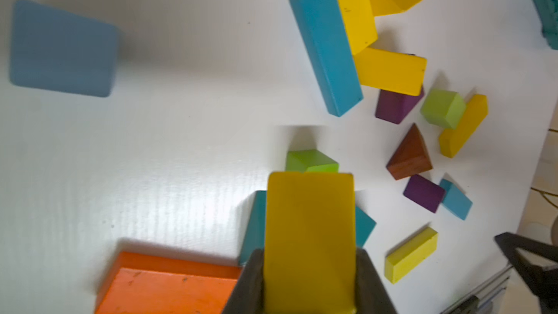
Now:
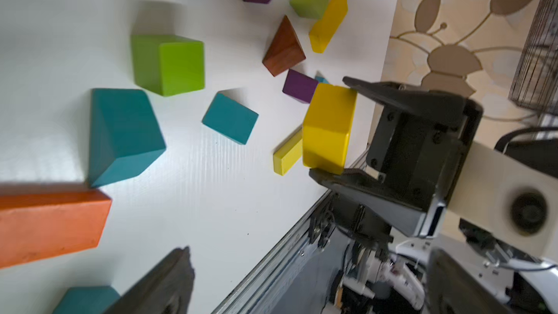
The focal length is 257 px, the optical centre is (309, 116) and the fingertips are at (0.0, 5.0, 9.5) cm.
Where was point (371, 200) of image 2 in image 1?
out of view
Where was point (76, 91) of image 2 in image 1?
[245, 192]
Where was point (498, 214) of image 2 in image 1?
out of view
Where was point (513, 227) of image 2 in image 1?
out of view
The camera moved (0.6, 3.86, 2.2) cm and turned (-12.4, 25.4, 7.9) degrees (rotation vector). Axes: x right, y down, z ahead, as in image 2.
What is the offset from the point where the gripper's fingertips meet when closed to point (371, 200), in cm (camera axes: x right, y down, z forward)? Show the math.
In image 1: out of view, so can't triangulate
Depth by eye ≈ 16.8 cm
Right of the camera ≈ 4.1 cm
Down from the camera ≈ 5.1 cm
Offset = (right, down, depth) - fingertips = (4.1, 5.1, 16.8) - (0.0, 5.0, 9.5) = (4.1, 0.1, 7.3) cm
Is that point where the fingertips would close? no
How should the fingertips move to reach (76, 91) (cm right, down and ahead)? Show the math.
In image 1: (245, 192)
Lens distortion: small, but non-square pixels can throw off triangulation
Depth by eye ≈ 13.9 cm
Right of the camera ≈ -12.6 cm
Down from the camera ≈ -1.2 cm
Offset = (right, down, depth) - fingertips = (-12.6, -1.2, 13.9) - (0.0, 5.0, 9.5) = (-12.6, -6.2, 4.4) cm
Is that point where the fingertips would close? no
